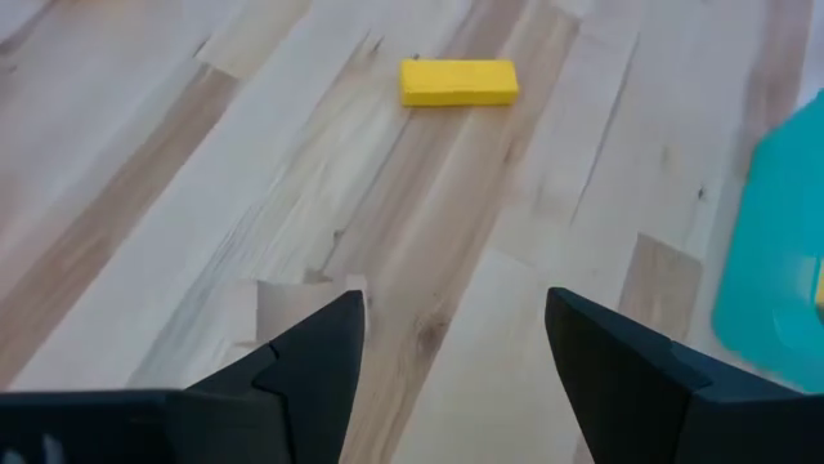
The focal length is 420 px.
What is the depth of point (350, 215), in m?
0.24
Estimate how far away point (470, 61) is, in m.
0.27
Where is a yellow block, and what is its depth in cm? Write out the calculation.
Location: (458, 81)
Edges: (399, 83), (518, 83)
Apparent span = 518 - 399 = 119 px
True span: about 7.7 cm
Depth = focal length * true span / apparent span = 420 * 7.7 / 119 = 27.2 cm
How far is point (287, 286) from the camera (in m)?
0.22
